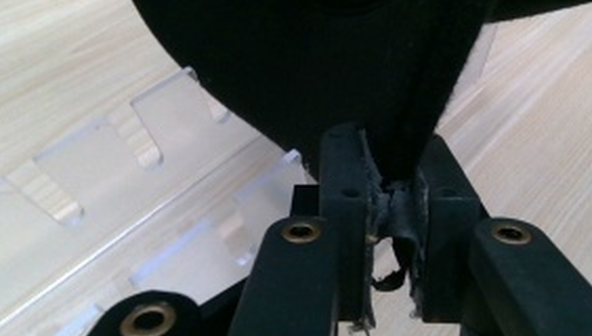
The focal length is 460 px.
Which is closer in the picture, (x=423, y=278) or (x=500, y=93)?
(x=423, y=278)

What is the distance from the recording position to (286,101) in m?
0.165

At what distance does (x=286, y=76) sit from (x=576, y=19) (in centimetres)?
25.7

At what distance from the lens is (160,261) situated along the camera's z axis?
0.140 metres

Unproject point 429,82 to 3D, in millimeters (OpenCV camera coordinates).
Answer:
(23, -15, 76)

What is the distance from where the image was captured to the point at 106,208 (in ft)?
0.670

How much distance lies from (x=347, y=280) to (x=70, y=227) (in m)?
0.152

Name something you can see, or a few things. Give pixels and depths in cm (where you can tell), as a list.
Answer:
- bag (315, 26)
- black strap (435, 89): 7.6 cm

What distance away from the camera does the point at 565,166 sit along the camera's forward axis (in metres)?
0.229

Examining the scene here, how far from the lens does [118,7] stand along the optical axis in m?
0.338

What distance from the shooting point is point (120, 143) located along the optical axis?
7.44 inches

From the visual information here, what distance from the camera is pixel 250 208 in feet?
0.533

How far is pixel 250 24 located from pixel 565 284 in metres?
0.135

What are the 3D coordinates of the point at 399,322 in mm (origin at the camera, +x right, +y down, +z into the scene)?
(44, 64, 190)

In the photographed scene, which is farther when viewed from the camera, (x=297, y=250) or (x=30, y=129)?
(x=30, y=129)

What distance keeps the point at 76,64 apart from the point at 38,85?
2.5 cm

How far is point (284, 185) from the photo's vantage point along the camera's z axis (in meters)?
0.168

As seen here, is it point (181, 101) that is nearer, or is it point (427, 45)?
point (427, 45)
